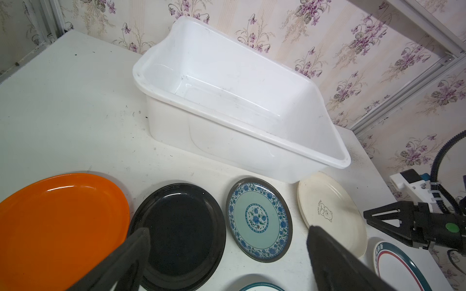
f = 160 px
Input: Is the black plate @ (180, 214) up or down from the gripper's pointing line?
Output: down
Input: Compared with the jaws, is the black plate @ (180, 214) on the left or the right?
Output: left
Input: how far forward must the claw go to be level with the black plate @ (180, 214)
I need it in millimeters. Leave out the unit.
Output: 133
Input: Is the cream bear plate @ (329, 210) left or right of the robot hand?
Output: right
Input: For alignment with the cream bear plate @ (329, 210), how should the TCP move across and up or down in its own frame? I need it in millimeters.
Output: right 263; down 256
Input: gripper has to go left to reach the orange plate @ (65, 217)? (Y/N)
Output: Y
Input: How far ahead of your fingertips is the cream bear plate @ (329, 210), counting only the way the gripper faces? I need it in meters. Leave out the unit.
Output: 0.248
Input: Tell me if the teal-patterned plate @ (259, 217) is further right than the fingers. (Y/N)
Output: Y
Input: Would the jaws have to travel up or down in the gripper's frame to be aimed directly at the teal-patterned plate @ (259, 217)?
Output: down
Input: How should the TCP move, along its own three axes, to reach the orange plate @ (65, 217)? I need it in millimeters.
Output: left 219; down 92; forward 89
